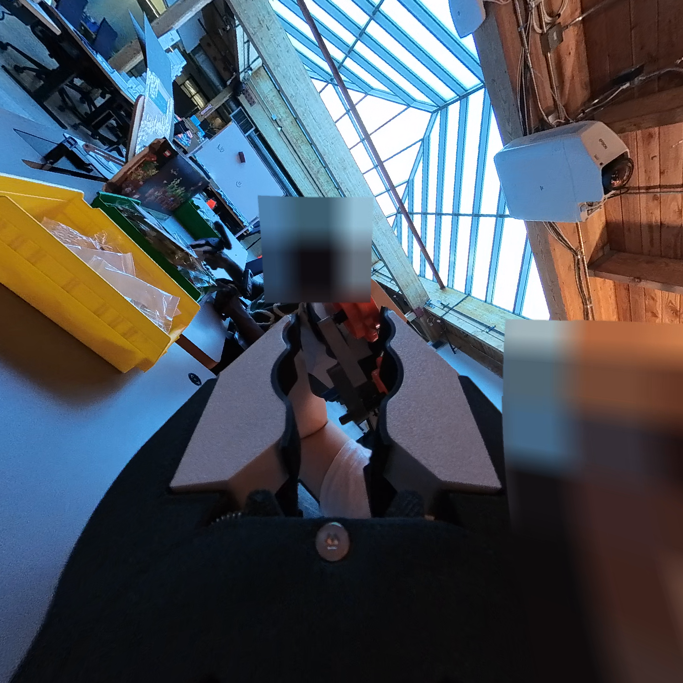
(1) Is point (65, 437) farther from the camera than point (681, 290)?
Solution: no
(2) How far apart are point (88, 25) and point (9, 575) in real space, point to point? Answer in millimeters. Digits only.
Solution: 6498
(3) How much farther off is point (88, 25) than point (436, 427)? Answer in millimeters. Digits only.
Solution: 3754
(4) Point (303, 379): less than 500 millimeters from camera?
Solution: yes
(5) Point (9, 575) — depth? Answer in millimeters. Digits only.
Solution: 223
